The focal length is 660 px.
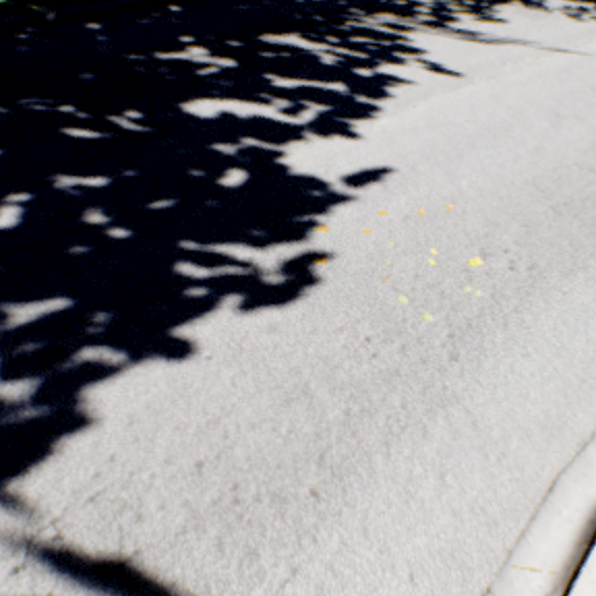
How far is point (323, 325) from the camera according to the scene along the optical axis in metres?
5.01

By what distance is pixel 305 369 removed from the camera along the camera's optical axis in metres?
4.67

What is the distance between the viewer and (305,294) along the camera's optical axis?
5.25m

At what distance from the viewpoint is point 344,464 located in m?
4.10

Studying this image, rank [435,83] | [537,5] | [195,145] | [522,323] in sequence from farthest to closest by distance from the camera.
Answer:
[537,5]
[435,83]
[195,145]
[522,323]

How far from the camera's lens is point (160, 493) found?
12.7 feet

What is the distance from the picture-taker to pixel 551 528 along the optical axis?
3.86 m

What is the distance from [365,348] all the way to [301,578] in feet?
5.89

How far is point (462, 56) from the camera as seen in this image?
941cm

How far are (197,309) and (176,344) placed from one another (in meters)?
0.39

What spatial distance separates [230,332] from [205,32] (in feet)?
19.6

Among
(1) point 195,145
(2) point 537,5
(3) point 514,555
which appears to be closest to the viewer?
(3) point 514,555

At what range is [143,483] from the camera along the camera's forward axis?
390 cm

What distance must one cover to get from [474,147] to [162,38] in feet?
14.9

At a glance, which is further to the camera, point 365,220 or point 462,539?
point 365,220

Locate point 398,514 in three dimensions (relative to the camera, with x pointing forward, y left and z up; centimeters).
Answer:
(386, -60, -126)

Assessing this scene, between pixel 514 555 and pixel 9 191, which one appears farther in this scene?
pixel 9 191

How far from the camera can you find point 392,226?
6.06 metres

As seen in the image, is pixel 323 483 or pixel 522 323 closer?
pixel 323 483

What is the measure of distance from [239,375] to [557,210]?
12.6 ft

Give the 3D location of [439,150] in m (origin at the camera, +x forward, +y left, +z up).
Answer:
(7.23, -1.59, 1.65)

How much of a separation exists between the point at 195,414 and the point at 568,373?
8.92 ft

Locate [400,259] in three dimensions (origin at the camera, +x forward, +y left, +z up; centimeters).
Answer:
(569, -90, 34)
